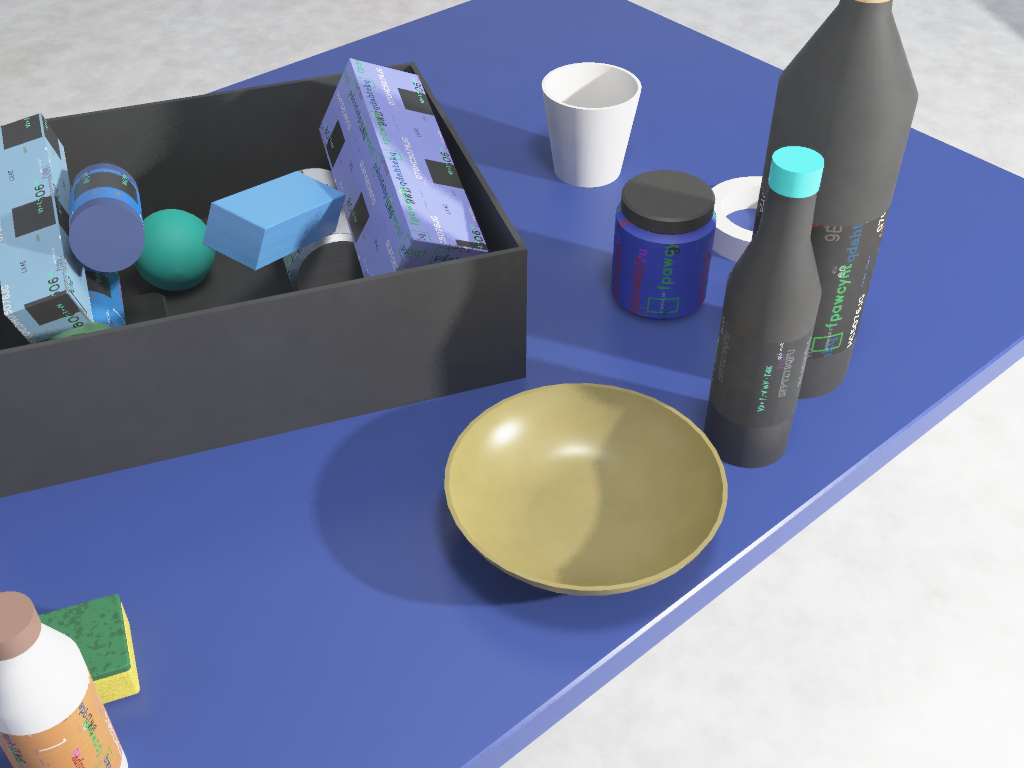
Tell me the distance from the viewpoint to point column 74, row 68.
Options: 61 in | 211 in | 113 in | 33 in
113 in
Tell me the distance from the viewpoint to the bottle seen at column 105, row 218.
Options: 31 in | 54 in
31 in
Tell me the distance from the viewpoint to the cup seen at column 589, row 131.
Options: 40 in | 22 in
40 in
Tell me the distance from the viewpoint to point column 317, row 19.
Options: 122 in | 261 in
122 in
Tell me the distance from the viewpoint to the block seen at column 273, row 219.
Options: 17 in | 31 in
31 in
